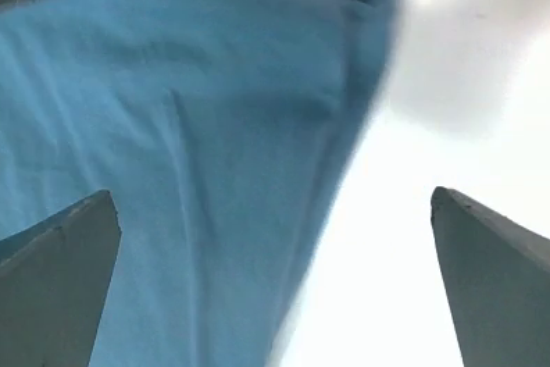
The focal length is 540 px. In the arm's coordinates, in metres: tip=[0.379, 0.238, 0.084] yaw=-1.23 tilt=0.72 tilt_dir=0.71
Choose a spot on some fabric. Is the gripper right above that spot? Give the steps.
Fabric: at (200, 68)
Where the gripper would land: (331, 144)
Error right in the picture ≈ -0.054 m
Error up in the picture ≈ 0.029 m
Picture right, in the arm's axes = (cos(yaw), sin(yaw)) = (cos(-1.23), sin(-1.23)) = (0.334, -0.942)
Picture up, in the arm's axes = (-sin(yaw), cos(yaw)) = (0.942, 0.334)
Move = error right × picture right + error up × picture up = -0.054 × (0.334, -0.942) + 0.029 × (0.942, 0.334) = (0.009, 0.061) m
Goal = tip + move = (0.379, 0.238) + (0.009, 0.061) = (0.388, 0.299) m
Length of the move = √(0.009² + 0.061²) = 0.062 m
Lined up (within 0.02 m)? 0.062 ≥ 0.02, so no
